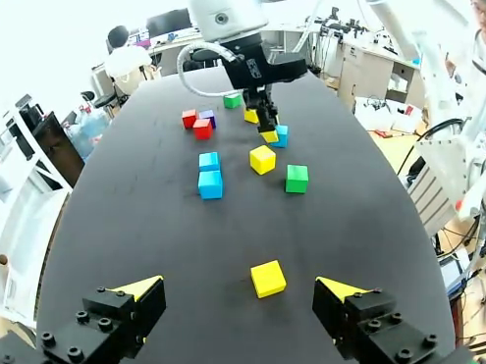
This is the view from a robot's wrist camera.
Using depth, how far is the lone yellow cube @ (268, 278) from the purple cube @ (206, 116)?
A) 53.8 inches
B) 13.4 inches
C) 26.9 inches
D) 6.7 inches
B) 13.4 inches
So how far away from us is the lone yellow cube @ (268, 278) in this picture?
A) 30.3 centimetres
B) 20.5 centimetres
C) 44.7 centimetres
B) 20.5 centimetres
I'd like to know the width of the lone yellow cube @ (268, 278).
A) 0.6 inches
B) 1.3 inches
B) 1.3 inches
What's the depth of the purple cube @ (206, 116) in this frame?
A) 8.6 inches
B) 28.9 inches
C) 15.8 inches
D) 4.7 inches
C) 15.8 inches
